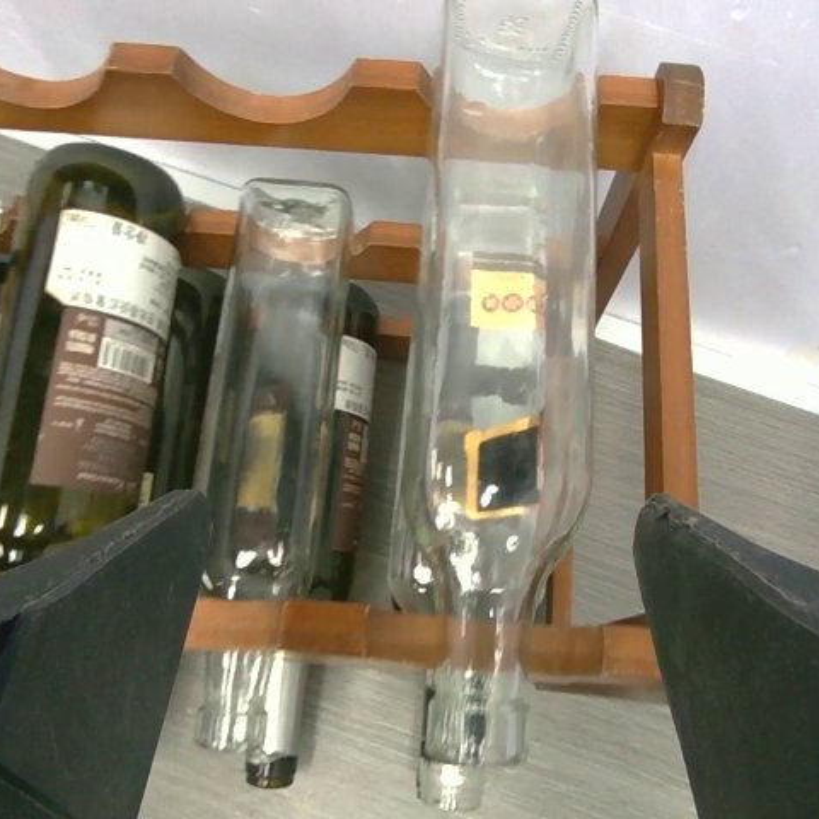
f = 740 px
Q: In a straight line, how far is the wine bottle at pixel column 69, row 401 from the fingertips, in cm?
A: 22.3 cm
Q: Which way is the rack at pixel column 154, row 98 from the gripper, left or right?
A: left
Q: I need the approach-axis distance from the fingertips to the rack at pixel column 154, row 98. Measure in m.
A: 0.201 m
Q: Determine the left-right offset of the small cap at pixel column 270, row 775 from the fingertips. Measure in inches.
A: left: 3.3 in
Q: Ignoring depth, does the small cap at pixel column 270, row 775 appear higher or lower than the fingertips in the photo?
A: lower
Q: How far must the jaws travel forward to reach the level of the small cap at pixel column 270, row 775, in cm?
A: 2.6 cm
